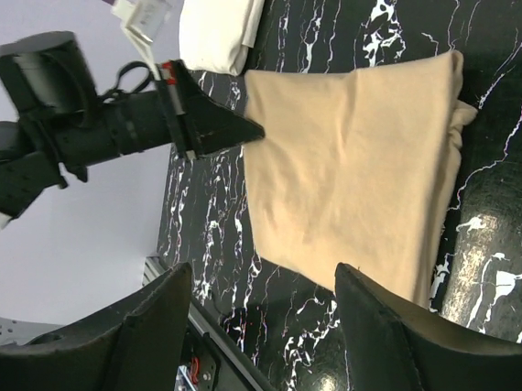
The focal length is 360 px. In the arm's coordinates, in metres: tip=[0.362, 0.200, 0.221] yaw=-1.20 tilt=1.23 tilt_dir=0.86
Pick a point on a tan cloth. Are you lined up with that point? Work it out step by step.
Tan cloth: pixel (351, 171)
Going straight down, the gripper lands at: (481, 265)
Gap right in the picture ≈ -0.101 m
Gap up in the picture ≈ 0.090 m
Picture right, in the arm's axes = (cos(yaw), sin(yaw)) = (cos(-1.20), sin(-1.20)) = (0.362, -0.932)
Picture up, in the arm's axes = (-sin(yaw), cos(yaw)) = (0.932, 0.362)
Move = gap right * picture right + gap up * picture up = -0.101 * (0.362, -0.932) + 0.090 * (0.932, 0.362) = (0.047, 0.127) m
Target = tip + move = (0.362, 0.200) + (0.047, 0.127) = (0.409, 0.327) m
Distance to move = sqrt(0.047^2 + 0.127^2) = 0.135 m
Lined up (within 0.02 m)? 0.135 >= 0.02, so no
